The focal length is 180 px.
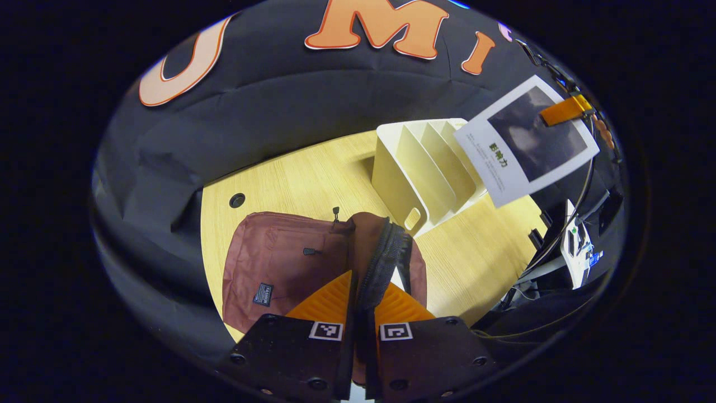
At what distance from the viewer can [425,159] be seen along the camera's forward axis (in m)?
0.359

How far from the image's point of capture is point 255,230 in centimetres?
30.4

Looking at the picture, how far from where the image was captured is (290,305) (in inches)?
9.77

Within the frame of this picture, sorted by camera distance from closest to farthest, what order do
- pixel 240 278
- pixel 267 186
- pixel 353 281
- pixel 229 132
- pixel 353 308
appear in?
pixel 353 308 → pixel 353 281 → pixel 240 278 → pixel 229 132 → pixel 267 186

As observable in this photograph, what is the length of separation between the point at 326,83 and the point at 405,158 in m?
0.295

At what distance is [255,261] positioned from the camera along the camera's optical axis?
28.1 cm

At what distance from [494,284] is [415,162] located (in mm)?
435

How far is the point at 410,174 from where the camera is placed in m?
0.433

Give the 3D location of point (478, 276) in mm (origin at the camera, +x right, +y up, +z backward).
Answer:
(316, -209, -353)

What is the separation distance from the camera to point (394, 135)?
39.1cm

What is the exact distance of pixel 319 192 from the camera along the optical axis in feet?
1.557

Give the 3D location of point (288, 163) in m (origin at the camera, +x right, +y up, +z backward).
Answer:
(-0.220, 0.151, -0.529)

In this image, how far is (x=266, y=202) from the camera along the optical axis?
0.450 m

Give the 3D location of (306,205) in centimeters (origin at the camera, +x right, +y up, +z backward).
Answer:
(-13.2, 0.1, -45.1)

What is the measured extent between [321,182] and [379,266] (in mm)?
418

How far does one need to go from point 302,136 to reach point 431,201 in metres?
0.422

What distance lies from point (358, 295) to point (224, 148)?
20.26 inches

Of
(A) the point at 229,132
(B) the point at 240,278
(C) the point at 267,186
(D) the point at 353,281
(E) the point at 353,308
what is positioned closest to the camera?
(E) the point at 353,308

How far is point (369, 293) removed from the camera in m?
0.097

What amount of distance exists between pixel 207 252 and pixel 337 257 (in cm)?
38.2

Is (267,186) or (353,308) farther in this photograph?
(267,186)

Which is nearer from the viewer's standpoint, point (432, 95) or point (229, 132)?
point (229, 132)

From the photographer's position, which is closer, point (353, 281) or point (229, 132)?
point (353, 281)
